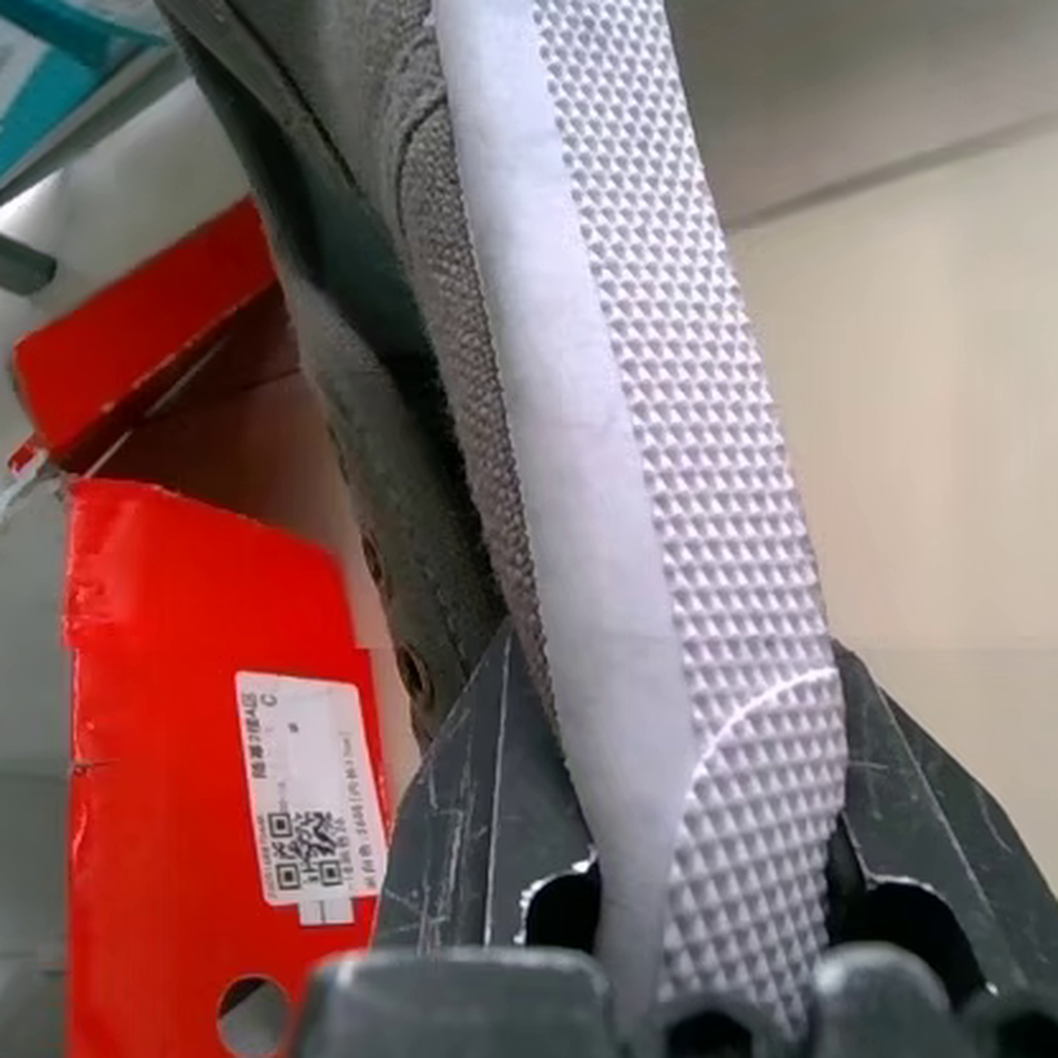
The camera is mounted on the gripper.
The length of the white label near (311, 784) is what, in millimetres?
58 mm.
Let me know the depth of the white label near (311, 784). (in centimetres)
Maybe 23.9 cm.
